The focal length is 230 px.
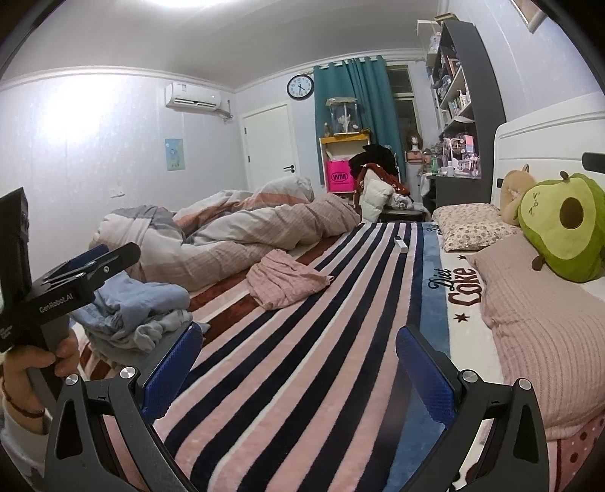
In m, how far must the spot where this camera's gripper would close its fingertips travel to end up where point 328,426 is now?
0.236

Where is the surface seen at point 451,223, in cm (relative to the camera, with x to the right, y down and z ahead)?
(71.7, -15.8, 89.8)

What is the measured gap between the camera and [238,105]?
3294 mm

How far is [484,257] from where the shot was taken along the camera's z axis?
527mm

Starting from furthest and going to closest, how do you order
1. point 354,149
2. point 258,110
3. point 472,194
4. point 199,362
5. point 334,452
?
point 258,110
point 354,149
point 472,194
point 199,362
point 334,452

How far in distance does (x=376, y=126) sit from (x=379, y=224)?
77.14 inches

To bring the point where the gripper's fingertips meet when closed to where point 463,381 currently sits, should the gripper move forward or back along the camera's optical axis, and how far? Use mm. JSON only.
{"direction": "back", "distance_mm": 68}

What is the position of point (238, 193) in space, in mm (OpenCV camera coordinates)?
(-266, -284, 997)

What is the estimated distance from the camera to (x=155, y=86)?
1910 mm

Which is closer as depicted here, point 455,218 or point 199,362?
point 199,362

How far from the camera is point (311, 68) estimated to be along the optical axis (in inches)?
101.40

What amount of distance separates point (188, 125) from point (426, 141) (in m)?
3.172

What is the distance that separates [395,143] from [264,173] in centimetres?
208.0

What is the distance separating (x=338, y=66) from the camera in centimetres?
237.8

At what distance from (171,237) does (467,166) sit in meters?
2.019

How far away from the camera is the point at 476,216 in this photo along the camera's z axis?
0.915 metres

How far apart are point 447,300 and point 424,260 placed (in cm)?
28.5

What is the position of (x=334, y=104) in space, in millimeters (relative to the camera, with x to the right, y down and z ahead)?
(480, -1936, 2468)

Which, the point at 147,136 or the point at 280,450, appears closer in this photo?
the point at 280,450

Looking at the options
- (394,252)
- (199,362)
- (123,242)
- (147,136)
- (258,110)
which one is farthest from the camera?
(258,110)

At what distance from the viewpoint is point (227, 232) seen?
853mm

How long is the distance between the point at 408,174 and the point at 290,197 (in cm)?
234.9

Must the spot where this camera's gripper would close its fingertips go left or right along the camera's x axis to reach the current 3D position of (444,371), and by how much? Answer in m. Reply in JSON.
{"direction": "right", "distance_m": 0.057}

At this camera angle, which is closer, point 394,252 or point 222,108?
point 394,252

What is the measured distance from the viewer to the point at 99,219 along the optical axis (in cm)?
165.1

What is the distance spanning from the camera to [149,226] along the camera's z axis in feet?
2.265

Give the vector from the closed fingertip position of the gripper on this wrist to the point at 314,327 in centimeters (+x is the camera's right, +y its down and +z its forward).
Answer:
(3.6, 11.9, 36.7)
